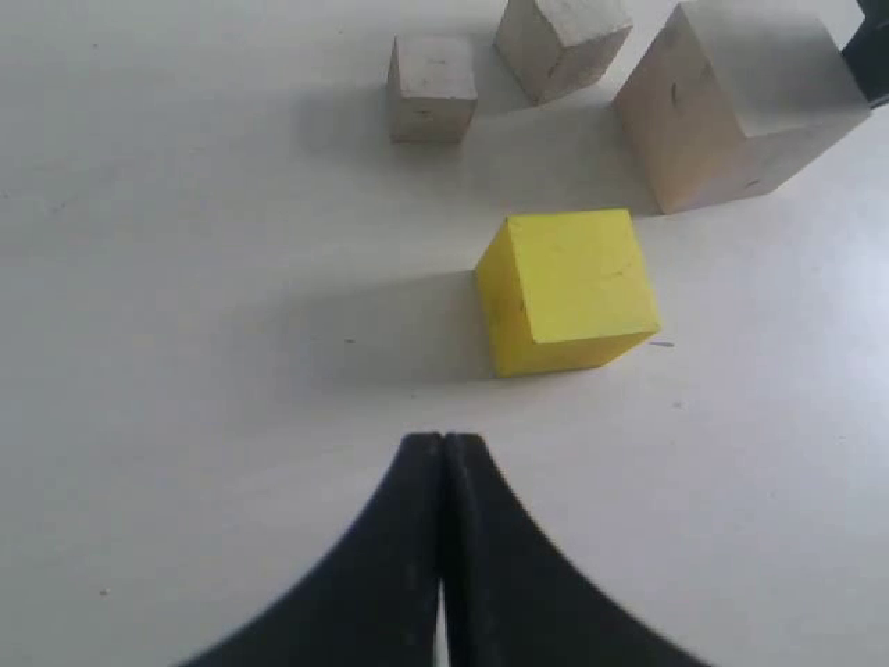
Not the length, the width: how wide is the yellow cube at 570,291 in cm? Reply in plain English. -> Somewhere near 8.2 centimeters.
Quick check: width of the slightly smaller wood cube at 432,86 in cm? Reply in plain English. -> Somewhere near 4.4 centimeters.
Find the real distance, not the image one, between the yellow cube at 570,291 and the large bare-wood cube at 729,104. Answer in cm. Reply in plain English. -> About 12.3 centimeters.
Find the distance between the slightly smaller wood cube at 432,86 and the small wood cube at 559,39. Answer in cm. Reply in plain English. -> I get 7.3 centimeters.
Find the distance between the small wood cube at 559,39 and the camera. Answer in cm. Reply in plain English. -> Maybe 36.0 centimeters.
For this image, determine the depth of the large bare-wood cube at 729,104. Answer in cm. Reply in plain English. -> It's roughly 32.4 centimeters from the lens.
